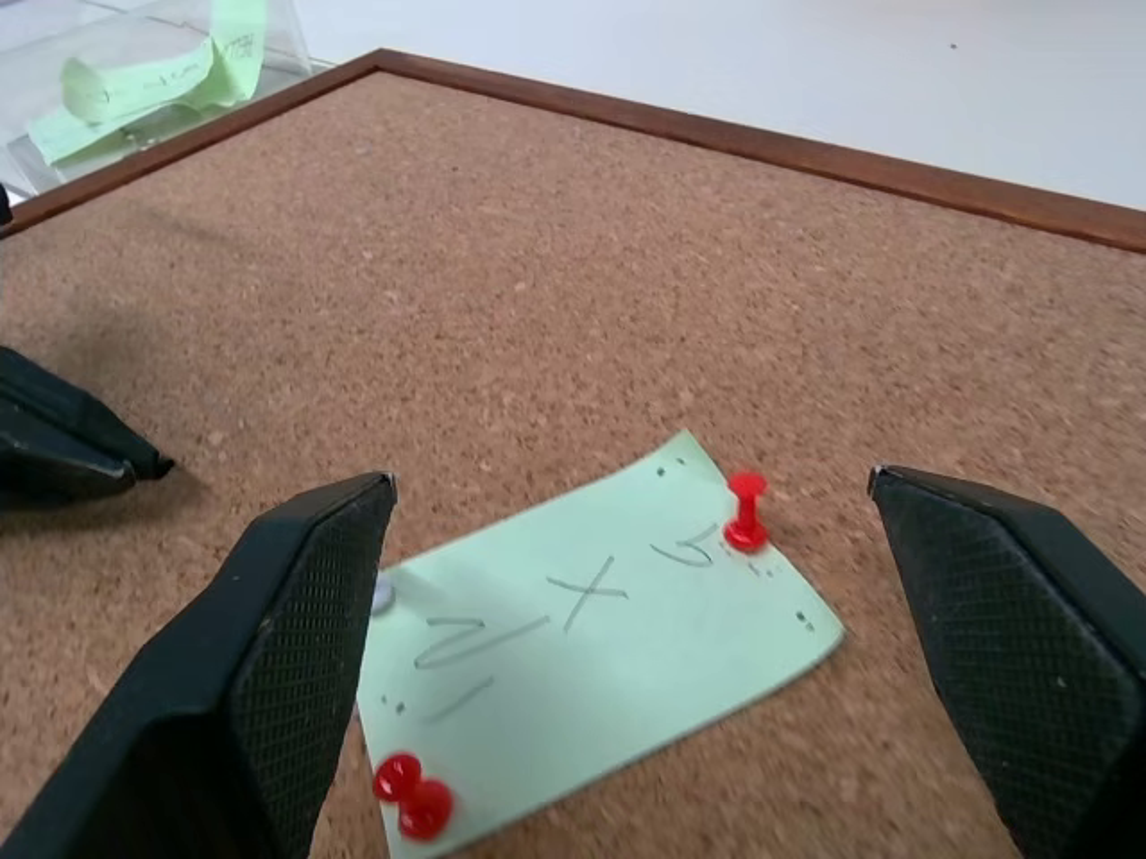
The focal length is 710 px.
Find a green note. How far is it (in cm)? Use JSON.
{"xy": [547, 648], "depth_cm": 12.0}
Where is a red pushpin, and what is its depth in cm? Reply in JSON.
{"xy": [745, 532], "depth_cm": 13.0}
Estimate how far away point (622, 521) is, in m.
0.137
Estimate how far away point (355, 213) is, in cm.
23.5
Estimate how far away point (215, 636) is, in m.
0.063
